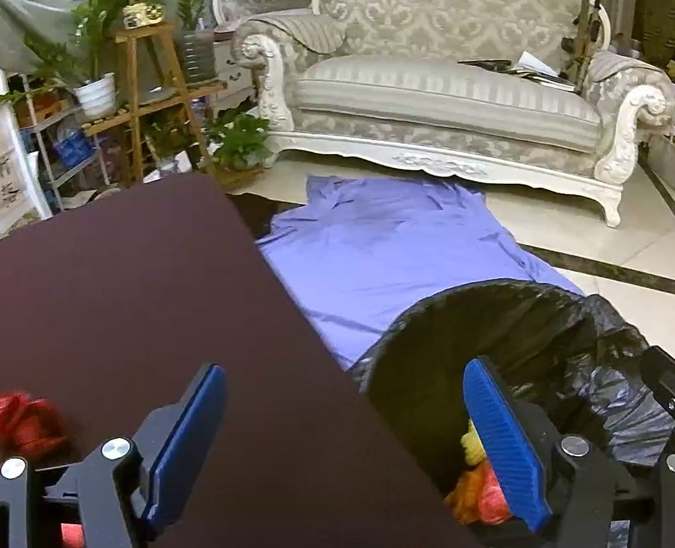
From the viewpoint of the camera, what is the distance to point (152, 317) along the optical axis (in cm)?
22.0

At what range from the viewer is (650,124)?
3.585 feet

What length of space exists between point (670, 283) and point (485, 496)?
1.392 m

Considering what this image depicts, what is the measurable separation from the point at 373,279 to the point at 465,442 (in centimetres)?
83.2

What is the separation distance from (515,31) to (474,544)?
82.32 inches

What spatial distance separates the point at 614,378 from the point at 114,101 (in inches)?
57.63

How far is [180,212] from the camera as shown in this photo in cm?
31.4

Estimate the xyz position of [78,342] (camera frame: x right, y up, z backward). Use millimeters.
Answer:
(-160, -43, -203)

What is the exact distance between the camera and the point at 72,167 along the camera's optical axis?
1.277 meters

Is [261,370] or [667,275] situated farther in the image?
[667,275]

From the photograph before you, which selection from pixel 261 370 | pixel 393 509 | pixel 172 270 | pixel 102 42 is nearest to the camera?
pixel 393 509

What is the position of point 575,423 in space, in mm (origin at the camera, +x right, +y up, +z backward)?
(222, -141, -301)

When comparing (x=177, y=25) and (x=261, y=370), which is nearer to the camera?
(x=261, y=370)

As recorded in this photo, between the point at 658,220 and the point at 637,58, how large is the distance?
75.84 inches

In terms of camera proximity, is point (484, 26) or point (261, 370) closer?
point (261, 370)

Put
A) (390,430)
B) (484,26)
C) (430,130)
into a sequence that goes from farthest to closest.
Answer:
(484,26) > (430,130) > (390,430)

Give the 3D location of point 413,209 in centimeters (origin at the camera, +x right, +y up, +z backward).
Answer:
(28.3, 24.1, -144.8)

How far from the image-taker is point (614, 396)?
272mm

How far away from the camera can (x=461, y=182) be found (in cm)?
159.3

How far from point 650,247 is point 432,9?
1520mm

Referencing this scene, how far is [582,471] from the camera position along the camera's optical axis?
61 mm

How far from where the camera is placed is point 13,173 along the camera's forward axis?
2.874 feet

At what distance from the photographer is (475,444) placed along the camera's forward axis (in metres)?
0.341
